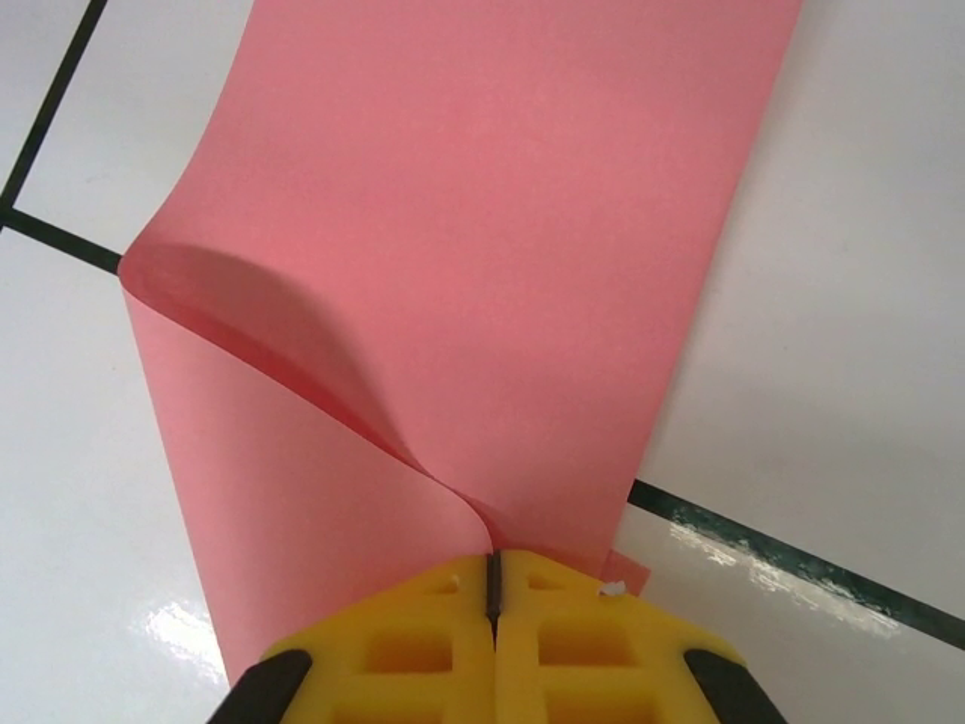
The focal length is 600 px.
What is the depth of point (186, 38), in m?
0.117
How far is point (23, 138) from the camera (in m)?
0.120
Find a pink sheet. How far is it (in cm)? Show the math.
Location: (413, 279)
Endpoints: (137, 337), (683, 337)
Size in pixels = 683 - 137 = 546 px
Real size ≈ 9.8 cm
Distance from the camera = focal length · real size / size in pixels = 600 · 9.8 / 546 = 10.8 cm
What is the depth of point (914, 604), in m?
0.087
